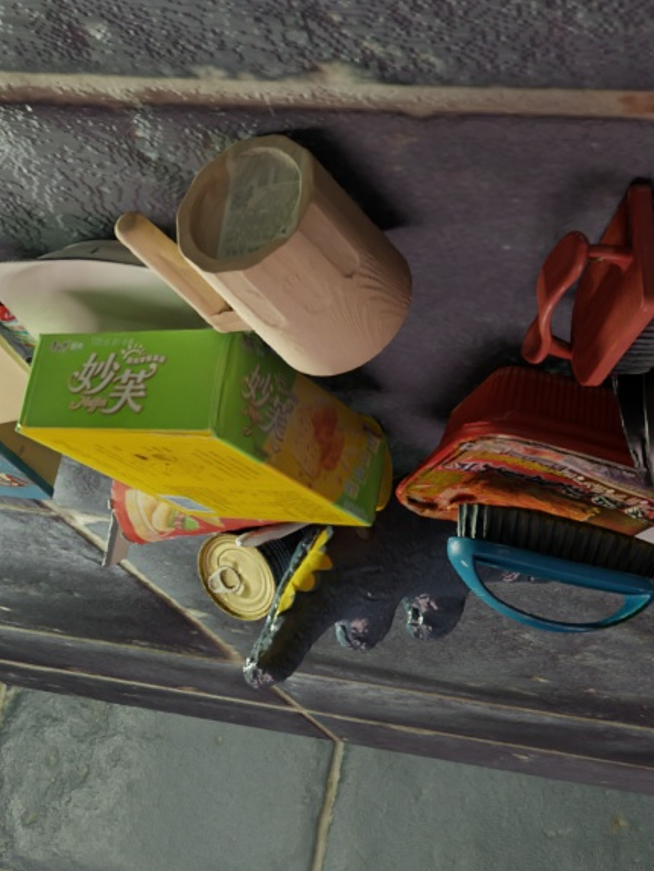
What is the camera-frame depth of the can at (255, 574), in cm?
113.3
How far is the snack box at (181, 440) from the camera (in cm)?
91.2
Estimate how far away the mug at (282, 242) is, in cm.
71.5
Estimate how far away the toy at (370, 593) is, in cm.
109.6
